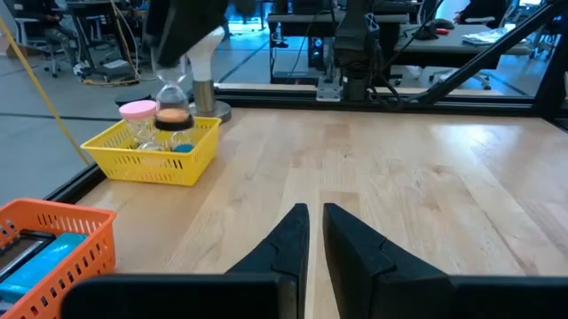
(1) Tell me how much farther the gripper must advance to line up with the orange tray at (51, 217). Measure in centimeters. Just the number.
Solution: 13.4
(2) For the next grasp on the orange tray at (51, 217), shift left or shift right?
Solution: left
